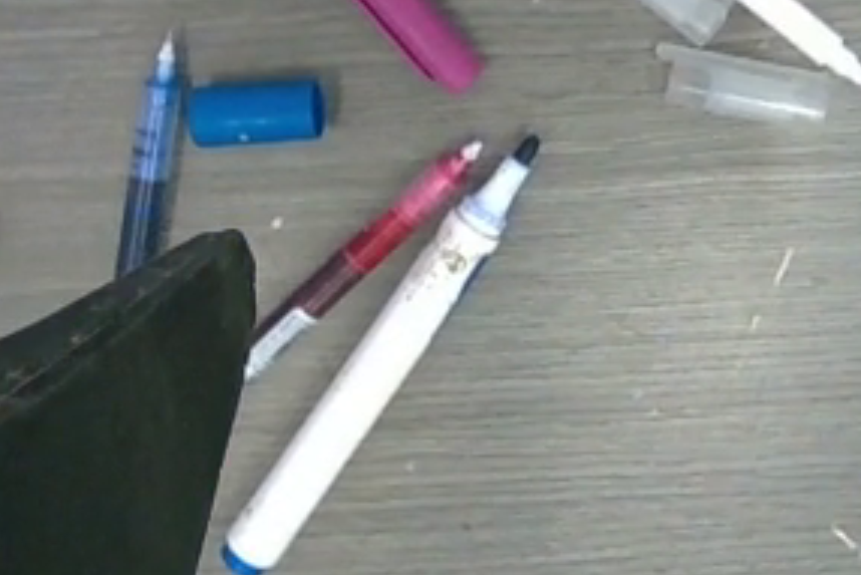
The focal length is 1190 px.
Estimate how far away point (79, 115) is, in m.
0.300
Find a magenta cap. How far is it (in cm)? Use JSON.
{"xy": [401, 7], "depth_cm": 28.7}
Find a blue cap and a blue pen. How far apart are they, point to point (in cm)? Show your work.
Blue cap: at (227, 112), depth: about 28.6 cm
Blue pen: at (161, 112), depth: about 29.4 cm
Difference in the image plane: about 1.9 cm
Depth difference = 29.4 - 28.6 = 0.8 cm
Total distance = sqrt(difference in the image plane^2 + depth difference^2) = sqrt(1.9^2 + 0.8^2) = 2.1 cm
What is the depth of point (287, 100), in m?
0.286
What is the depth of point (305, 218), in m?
0.304
